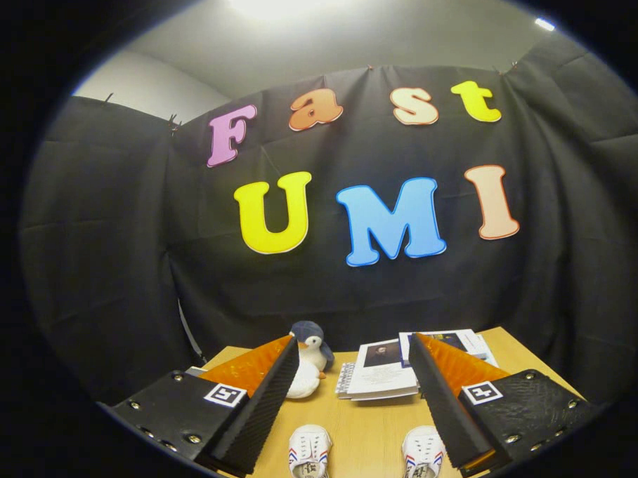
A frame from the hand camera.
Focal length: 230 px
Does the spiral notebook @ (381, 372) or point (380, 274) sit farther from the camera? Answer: Point (380, 274) is deeper.
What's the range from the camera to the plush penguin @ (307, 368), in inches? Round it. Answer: Maybe 21 inches.
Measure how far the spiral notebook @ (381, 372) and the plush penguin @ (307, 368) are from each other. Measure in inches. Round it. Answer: Close to 8 inches.
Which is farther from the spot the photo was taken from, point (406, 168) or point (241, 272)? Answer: It's point (241, 272).
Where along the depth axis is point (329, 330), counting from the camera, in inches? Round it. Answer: Depth: 32 inches.
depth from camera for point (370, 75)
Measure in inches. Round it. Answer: Point (370, 75) sits about 31 inches away.
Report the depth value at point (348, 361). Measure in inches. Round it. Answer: Its depth is about 27 inches.
